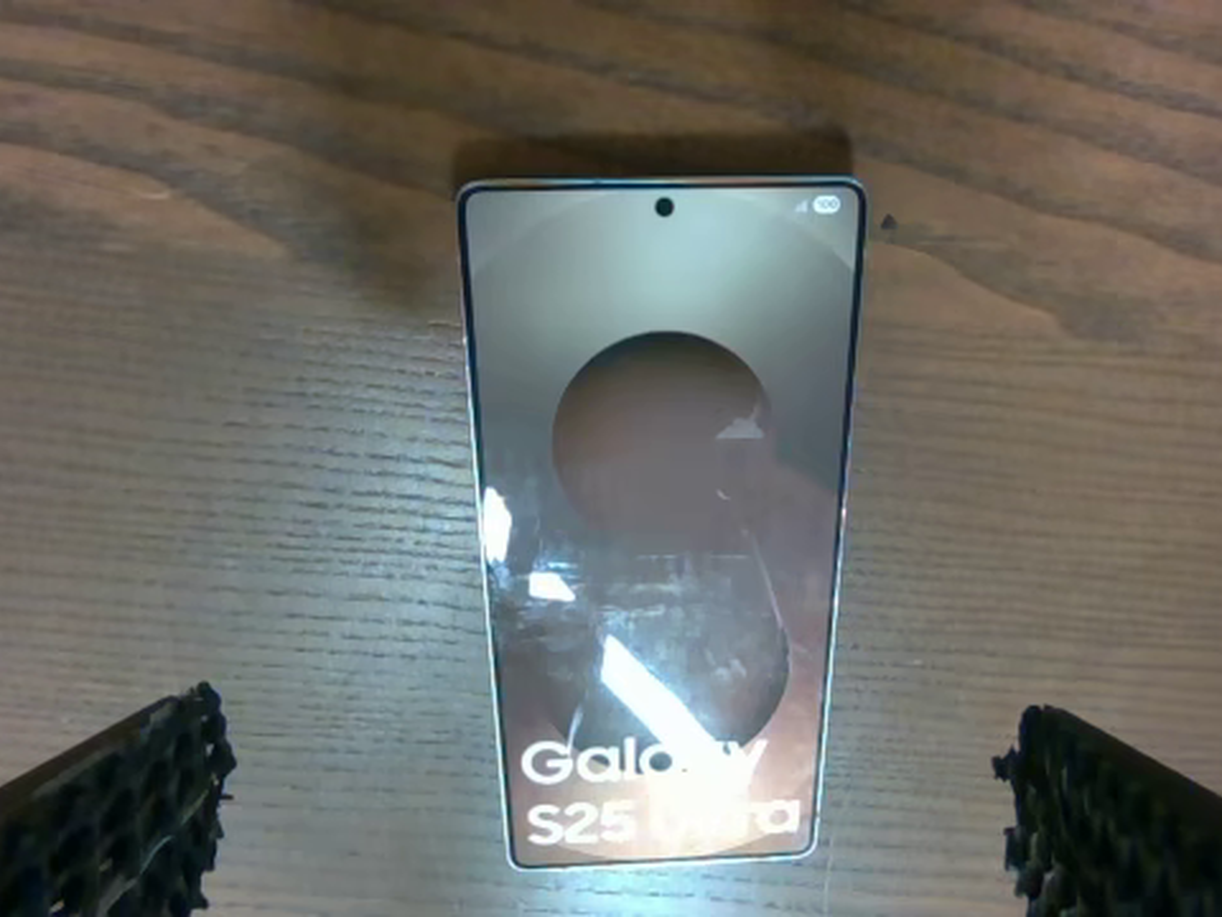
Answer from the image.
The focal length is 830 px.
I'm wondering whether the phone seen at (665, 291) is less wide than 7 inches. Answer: Yes
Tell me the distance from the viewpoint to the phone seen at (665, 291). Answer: That's 16 centimetres.
